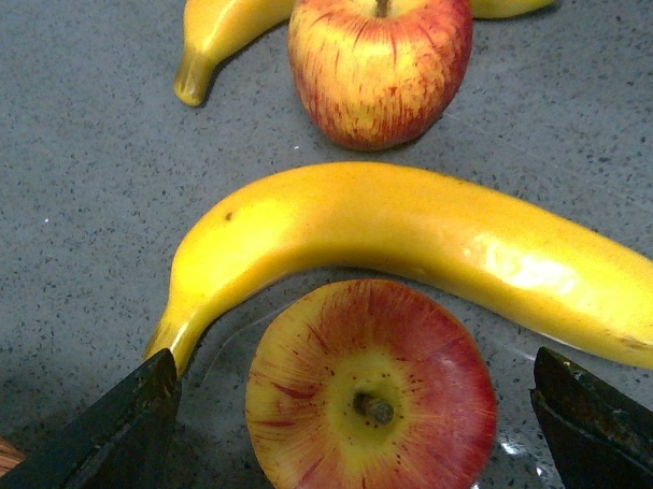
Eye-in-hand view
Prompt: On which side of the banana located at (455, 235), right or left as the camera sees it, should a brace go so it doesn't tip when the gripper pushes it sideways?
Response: Right

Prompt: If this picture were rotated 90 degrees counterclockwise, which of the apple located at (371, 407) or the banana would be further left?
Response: The banana

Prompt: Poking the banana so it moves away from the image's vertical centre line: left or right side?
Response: Left

